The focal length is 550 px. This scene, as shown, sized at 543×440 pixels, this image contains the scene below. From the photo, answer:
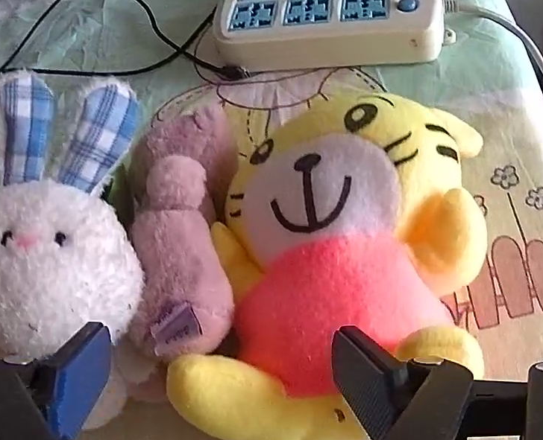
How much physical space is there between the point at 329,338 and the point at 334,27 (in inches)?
9.19

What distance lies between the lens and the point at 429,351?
176 mm

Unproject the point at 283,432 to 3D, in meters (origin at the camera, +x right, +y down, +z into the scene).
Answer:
(0.006, 0.085, 0.212)

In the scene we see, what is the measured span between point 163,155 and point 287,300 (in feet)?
0.348

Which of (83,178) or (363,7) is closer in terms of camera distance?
(83,178)

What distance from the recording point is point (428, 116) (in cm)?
25.2

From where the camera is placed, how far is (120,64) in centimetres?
44.8

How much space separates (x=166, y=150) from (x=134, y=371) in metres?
0.114

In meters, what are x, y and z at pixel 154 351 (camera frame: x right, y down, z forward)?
(-0.046, 0.052, 0.213)

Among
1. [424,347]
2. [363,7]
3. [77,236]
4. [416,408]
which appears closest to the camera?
[416,408]

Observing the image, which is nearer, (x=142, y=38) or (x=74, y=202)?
(x=74, y=202)

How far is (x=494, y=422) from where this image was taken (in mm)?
88

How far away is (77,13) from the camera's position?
1.685 ft

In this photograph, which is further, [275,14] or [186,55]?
[186,55]

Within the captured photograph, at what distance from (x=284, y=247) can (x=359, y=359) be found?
0.131 meters

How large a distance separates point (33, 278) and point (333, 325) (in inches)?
4.49

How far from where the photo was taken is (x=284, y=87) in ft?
1.269

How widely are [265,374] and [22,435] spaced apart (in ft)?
0.508

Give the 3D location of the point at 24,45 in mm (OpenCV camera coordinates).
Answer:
(-250, -179, 511)

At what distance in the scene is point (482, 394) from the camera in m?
0.089

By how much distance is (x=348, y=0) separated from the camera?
0.377 metres

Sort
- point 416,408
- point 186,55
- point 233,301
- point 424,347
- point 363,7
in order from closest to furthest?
point 416,408
point 424,347
point 233,301
point 363,7
point 186,55

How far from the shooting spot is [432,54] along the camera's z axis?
0.362 metres
